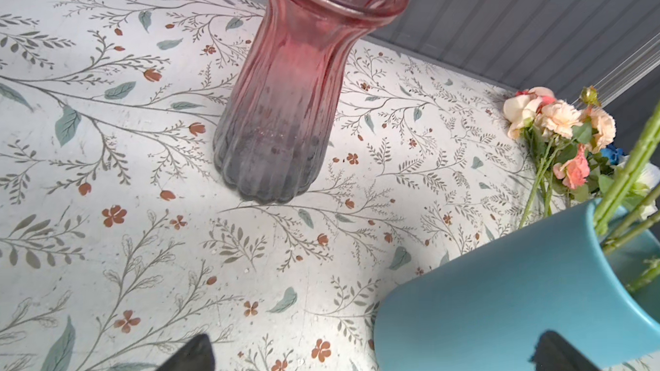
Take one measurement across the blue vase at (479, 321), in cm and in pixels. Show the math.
Actual size ≈ 19.9 cm
Opposite edges: (376, 355), (641, 270)
Size in the image = √((641 - 376)² + (355 - 270)²) = 278 px
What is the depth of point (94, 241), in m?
0.245
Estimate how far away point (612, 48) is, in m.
0.690
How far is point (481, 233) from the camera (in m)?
0.433
